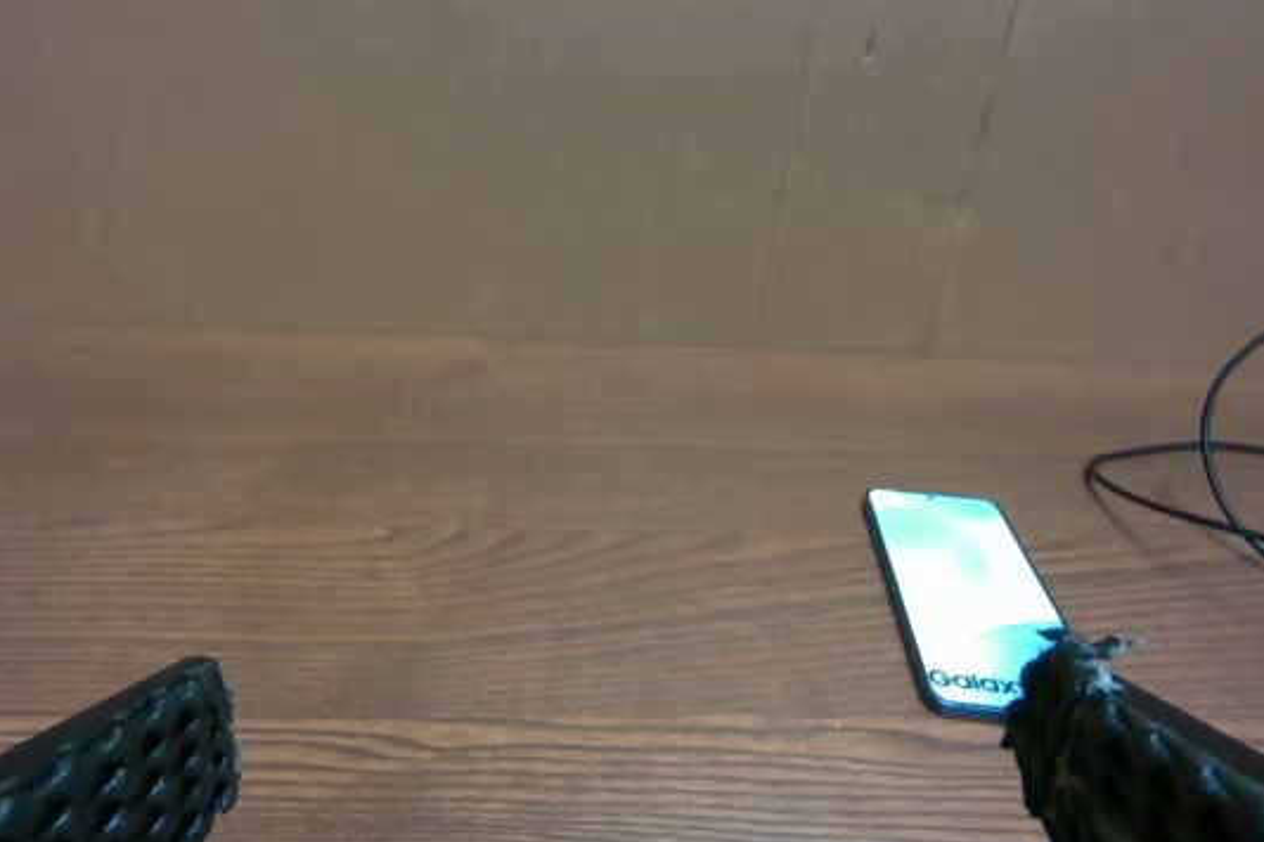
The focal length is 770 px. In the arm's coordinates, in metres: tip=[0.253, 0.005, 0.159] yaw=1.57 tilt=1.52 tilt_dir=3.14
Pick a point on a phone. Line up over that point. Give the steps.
Phone: at (971, 599)
Where the gripper would land: below the picture
Offset right in the picture ~ 0.189 m
Offset up in the picture ~ 0.212 m
Picture right, in the arm's axes = (cos(yaw), sin(yaw)) = (cos(1.57), sin(1.57)) = (0.001, 1.000)
Picture up, in the arm's axes = (-sin(yaw), cos(yaw)) = (-1.000, 0.001)
Move = offset right * picture right + offset up * picture up = 0.189 * (0.001, 1.000) + 0.212 * (-1.000, 0.001) = (-0.212, 0.189) m
New position = tip + move = (0.253, 0.005) + (-0.212, 0.189) = (0.041, 0.194) m
Distance to move = sqrt((-0.212)**2 + 0.189**2) = 0.284 m
Lined up to begin with (within 0.02 m)? 0.284 >= 0.02, so no
